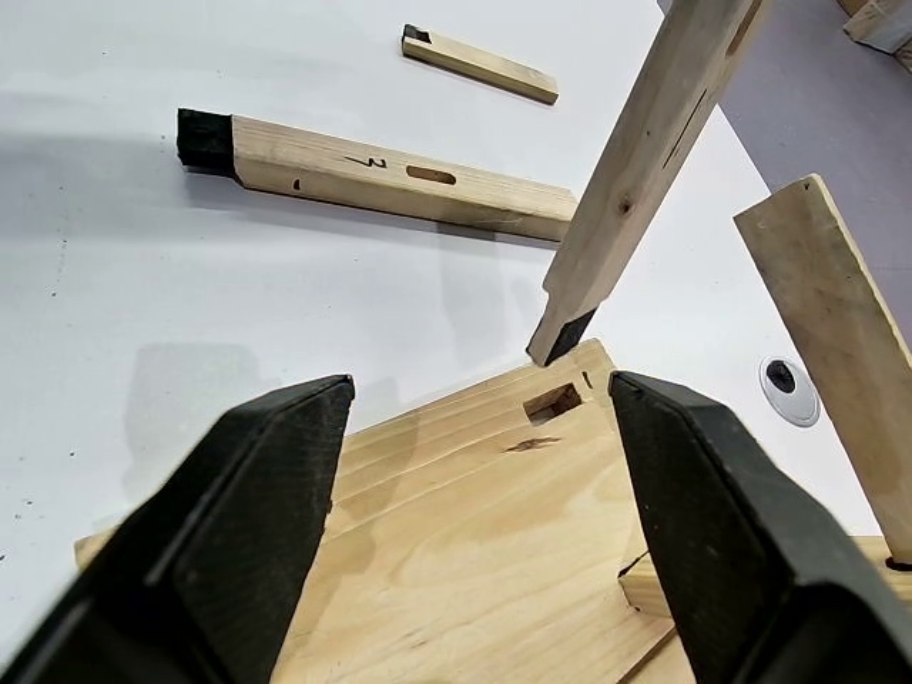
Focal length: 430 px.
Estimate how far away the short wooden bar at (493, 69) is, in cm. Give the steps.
Real size ≈ 13.7 cm
Edge pixels: (403, 39), (558, 91)
Size in the image = √((558 - 403)² + (91 - 39)²) = 163 px
Depth = focal length · real size / size in the image = 430 · 13.7 / 163 = 36.1 cm
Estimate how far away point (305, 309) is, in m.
0.224
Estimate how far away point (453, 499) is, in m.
0.183
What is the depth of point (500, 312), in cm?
26.6
